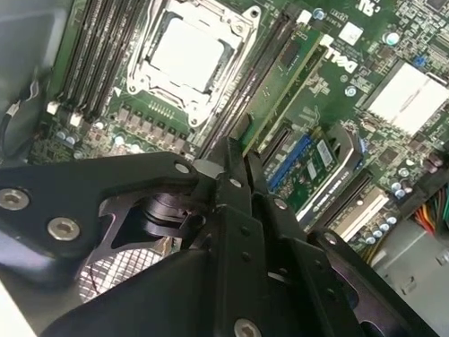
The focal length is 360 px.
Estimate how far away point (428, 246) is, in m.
0.285
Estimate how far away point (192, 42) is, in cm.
25.6
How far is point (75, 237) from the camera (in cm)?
7.4
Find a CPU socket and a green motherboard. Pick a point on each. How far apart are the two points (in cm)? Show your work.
CPU socket: at (195, 43), depth ≈ 25.6 cm
Green motherboard: at (347, 36), depth ≈ 25.1 cm
Offset in the image plane ≈ 10.8 cm
Depth offset = 25.6 − 25.1 = 0.5 cm
Distance = √(offset in the image plane² + depth offset²) = √(10.8² + 0.5²) = 10.8 cm
